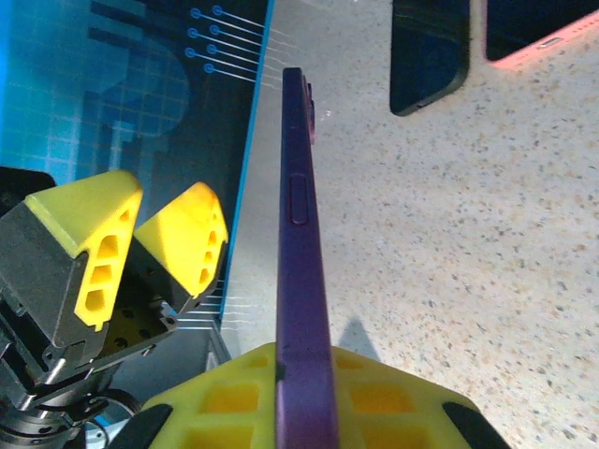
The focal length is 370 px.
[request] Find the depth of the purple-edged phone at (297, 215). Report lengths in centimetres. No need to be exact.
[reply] 9 cm
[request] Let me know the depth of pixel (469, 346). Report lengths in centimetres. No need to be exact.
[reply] 21 cm
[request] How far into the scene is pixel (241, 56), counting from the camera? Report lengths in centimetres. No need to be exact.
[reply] 74 cm
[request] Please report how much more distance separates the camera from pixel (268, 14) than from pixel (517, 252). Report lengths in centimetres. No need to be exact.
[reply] 54 cm
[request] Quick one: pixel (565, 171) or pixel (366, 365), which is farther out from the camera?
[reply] Pixel (565, 171)
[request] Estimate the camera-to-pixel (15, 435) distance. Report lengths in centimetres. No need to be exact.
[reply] 19 cm
